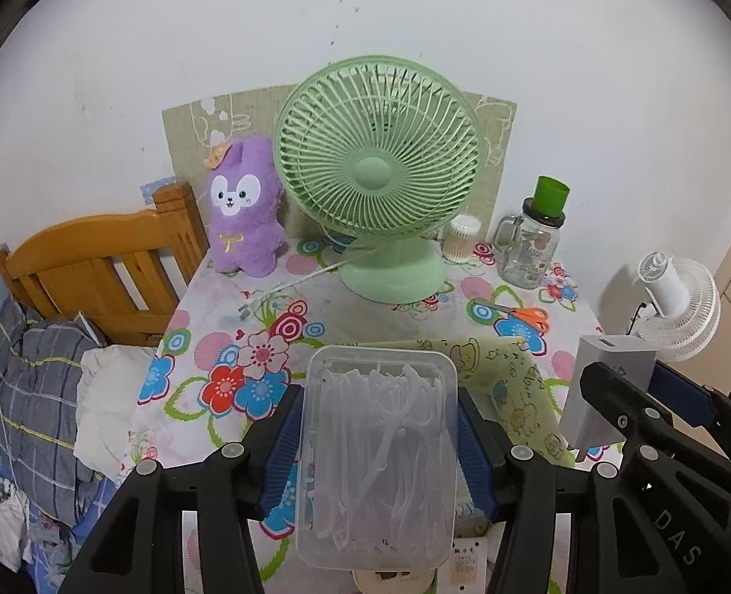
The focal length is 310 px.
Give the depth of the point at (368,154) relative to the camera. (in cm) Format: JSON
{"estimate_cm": 25.8}
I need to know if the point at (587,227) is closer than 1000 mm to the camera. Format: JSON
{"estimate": true}
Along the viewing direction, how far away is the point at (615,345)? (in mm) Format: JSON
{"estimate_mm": 112}
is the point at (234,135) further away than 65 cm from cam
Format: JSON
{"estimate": false}
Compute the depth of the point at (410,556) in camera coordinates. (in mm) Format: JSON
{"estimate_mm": 79}
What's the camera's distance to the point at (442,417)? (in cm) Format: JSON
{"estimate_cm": 10.3}
